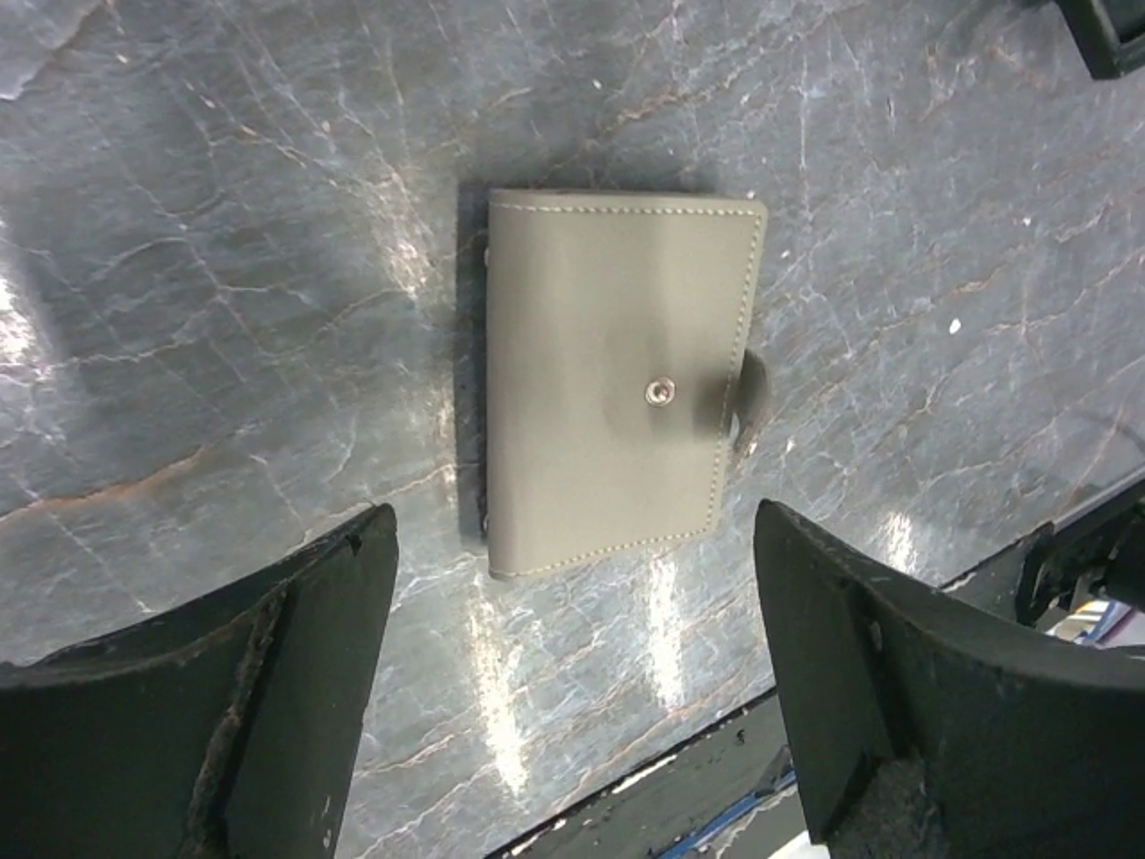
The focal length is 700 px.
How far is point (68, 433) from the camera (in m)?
0.144
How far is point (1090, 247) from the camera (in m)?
0.332
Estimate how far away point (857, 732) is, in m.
0.095
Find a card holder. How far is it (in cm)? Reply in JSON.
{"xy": [621, 294], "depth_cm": 17.6}
